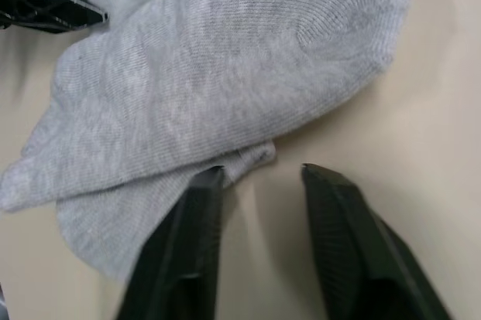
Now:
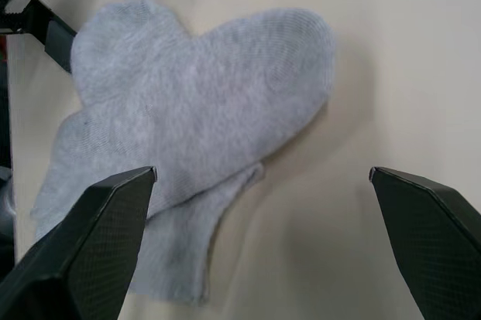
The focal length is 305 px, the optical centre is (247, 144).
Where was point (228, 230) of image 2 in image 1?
[271, 189]
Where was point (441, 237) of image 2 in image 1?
on the gripper
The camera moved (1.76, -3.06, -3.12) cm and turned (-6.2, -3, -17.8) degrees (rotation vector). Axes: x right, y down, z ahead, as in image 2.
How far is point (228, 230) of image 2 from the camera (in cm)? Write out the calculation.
In image 1: (271, 189)
Lens distortion: small
Corrected for the turn = (271, 189) rotated by (6.2, 3, 17.8) degrees = (277, 164)
Disparity in y = 164 - 230 = -66 px
Pixels from centre = 164 - 144 = 20 px
Depth = (focal length * move down - pixels from centre * move ahead) / disparity = (305 * (-3.06) - 20 * (-3.12)) / (-66) = (-933.3 - (-62.4)) / (-66) = -870.9 / (-66) = 13.2 cm
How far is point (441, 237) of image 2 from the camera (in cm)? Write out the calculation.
In image 1: it moves with the camera, so can't triangulate
Depth: about 6.7 cm
